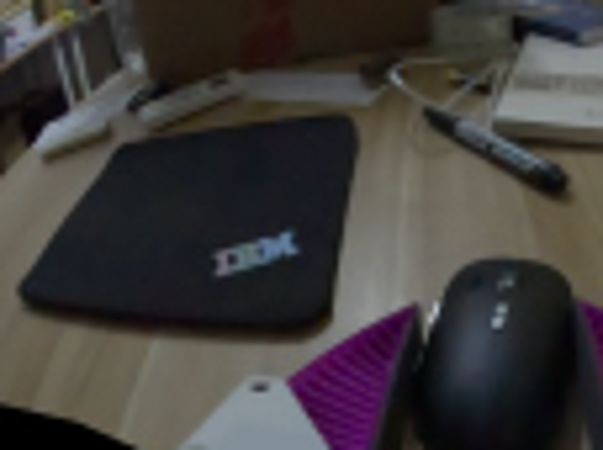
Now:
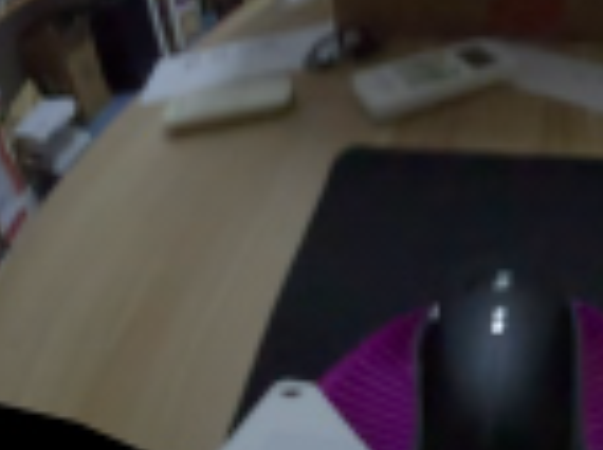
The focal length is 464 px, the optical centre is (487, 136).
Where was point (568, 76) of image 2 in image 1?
[286, 83]
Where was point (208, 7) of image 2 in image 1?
hidden
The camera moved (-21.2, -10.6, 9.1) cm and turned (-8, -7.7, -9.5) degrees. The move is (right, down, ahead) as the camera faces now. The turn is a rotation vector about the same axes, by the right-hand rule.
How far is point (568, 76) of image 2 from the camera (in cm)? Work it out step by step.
Match in image 1: (286, 83)
Lens distortion: too large to triangulate
Estimated depth ≈ 40.1 cm
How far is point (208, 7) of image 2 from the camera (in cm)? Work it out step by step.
Match in image 1: hidden, so can't triangulate
Estimated depth ≈ 227.1 cm
